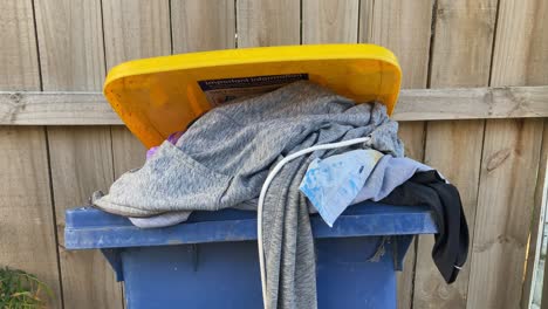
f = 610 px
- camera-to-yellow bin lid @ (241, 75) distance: 108.6cm
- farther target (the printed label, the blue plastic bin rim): the printed label
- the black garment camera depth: 95.7cm
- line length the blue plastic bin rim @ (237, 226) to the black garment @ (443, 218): 32.5cm
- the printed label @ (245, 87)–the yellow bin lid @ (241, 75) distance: 5.3cm
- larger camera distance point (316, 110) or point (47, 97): point (47, 97)
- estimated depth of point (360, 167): 96.7cm
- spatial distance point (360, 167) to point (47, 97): 80.0cm
